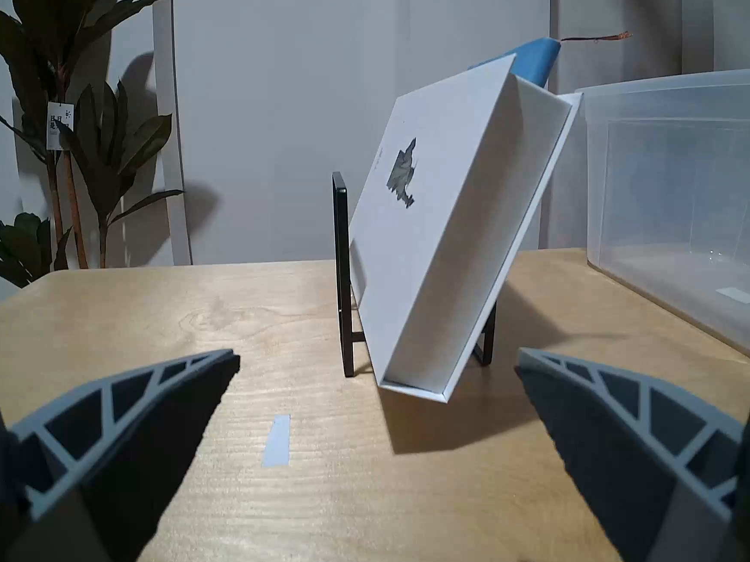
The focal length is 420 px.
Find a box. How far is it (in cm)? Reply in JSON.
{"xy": [470, 147], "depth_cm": 19.5}
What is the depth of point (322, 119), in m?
1.497
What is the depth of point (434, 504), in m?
0.188
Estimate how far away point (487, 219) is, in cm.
19.5
